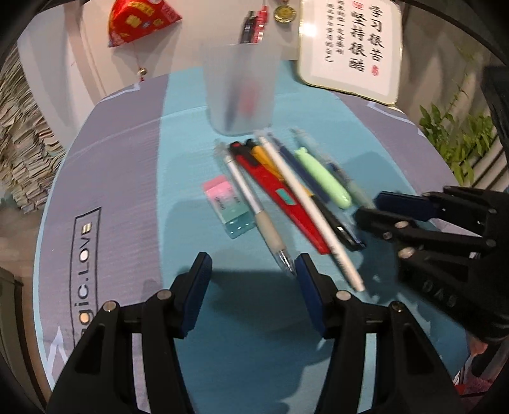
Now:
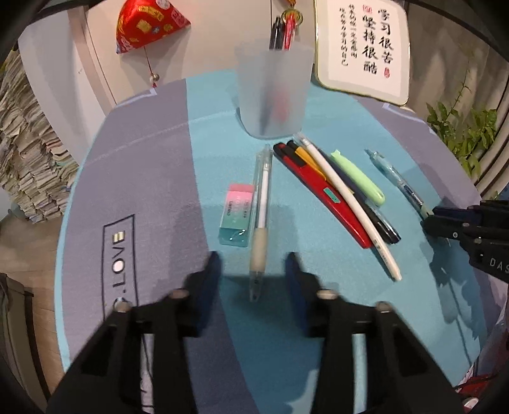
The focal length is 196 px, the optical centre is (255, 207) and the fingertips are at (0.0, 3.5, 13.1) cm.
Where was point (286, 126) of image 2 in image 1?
[253, 123]
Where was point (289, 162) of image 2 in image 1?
[243, 162]
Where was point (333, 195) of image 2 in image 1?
[288, 197]
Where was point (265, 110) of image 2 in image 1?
[231, 105]
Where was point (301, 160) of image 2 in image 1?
[255, 160]
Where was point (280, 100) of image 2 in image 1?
[247, 95]
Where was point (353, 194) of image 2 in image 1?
[311, 196]
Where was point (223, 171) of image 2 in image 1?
[185, 167]
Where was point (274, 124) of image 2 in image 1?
[240, 120]
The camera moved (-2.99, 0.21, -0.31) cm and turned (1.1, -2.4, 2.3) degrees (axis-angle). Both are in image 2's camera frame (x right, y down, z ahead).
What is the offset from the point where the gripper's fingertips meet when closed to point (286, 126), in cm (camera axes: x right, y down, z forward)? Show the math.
In image 1: (253, 123)
Lens distortion: too large to triangulate
Depth by eye ≈ 18.4 cm
Right of the camera ≈ 3.1 cm
Down from the camera ≈ -8.2 cm
Offset = (right, down, depth) - fingertips = (3.1, -8.2, 18.4) - (0.0, 3.5, 13.1) = (3.1, -11.7, 5.3) cm
Is that point where the fingertips would close? no
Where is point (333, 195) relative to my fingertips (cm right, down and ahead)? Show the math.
In image 1: (288, 197)
Lens distortion: too large to triangulate
Depth by eye ≈ 14.6 cm
Right of the camera ≈ 6.2 cm
Down from the camera ≈ -1.0 cm
Offset = (right, down, depth) - fingertips = (6.2, -1.0, 14.6) - (0.0, 3.5, 13.1) = (6.2, -4.5, 1.5) cm
Is that point where the fingertips would close? no
